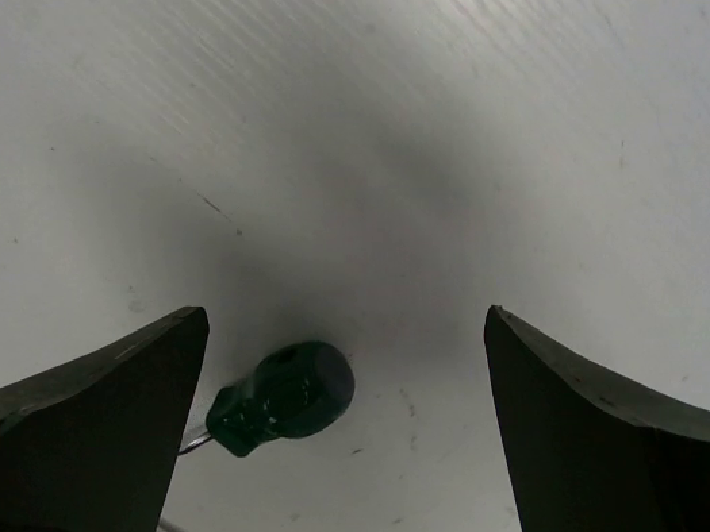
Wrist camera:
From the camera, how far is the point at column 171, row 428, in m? 0.125
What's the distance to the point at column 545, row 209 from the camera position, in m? 0.182
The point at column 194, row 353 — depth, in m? 0.141
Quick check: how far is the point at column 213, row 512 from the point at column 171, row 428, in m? 0.168
